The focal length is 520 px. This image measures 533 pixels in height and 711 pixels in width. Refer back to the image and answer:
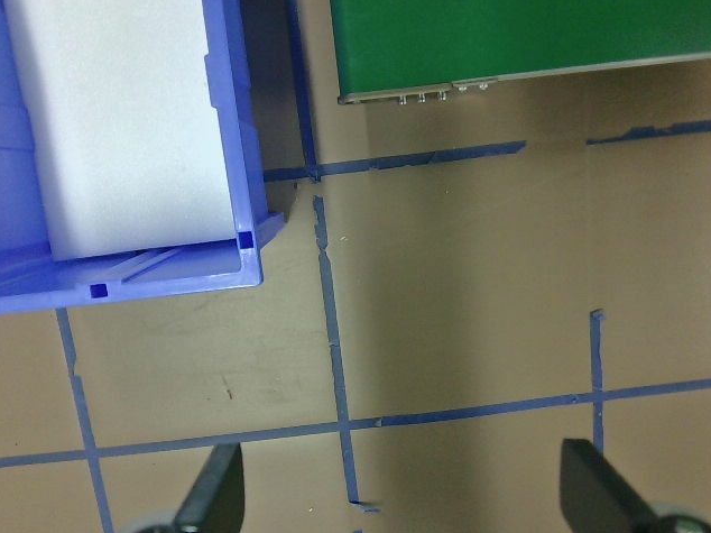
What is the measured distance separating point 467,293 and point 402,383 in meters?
0.102

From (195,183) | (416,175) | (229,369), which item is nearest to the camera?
(195,183)

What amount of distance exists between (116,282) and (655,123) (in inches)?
17.16

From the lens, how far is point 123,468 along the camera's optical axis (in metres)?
0.496

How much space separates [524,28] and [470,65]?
0.044 metres

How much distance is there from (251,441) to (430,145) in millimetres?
317

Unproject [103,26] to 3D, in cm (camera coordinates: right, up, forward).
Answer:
(-19.1, 18.2, 39.4)

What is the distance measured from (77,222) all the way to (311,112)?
20.8cm

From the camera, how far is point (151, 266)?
36.5cm

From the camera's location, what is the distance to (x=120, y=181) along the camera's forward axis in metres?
0.412

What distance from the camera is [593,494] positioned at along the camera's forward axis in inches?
4.69

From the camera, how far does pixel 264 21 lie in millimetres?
421

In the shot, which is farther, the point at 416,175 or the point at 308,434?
the point at 308,434

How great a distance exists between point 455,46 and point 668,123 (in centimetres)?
21.2

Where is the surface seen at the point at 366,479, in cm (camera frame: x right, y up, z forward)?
(1.0, -20.4, 49.7)

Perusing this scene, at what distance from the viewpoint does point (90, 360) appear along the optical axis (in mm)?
476

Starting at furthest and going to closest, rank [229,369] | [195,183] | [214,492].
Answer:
1. [229,369]
2. [195,183]
3. [214,492]

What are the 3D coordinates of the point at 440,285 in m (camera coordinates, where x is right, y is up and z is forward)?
(0.075, -0.017, 0.462)

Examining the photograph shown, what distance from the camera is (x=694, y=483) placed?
497 mm

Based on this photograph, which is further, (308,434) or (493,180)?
(308,434)

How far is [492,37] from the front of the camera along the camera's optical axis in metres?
0.357

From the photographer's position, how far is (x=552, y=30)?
1.166ft

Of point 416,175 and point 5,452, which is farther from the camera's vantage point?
point 5,452
